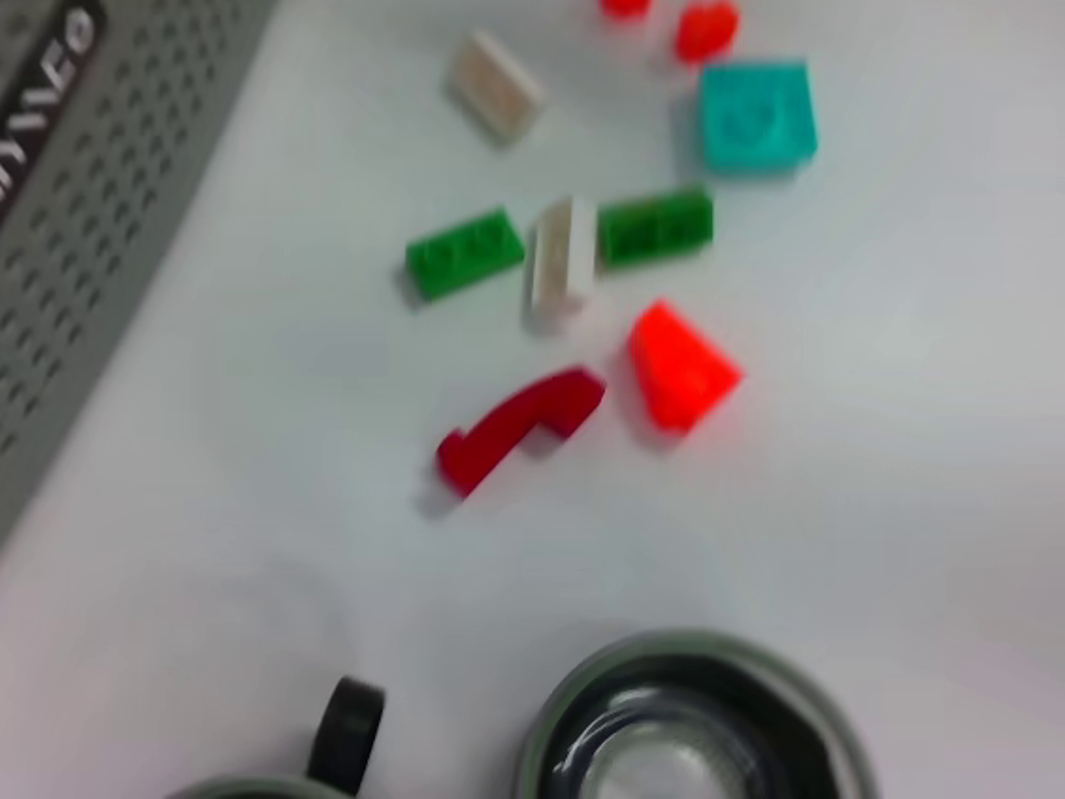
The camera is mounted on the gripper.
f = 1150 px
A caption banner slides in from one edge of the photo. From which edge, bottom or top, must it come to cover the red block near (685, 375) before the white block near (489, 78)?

Bottom.

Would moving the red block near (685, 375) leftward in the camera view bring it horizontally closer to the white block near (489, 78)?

Yes.

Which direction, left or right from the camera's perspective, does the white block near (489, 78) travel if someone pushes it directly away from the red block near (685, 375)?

Left.

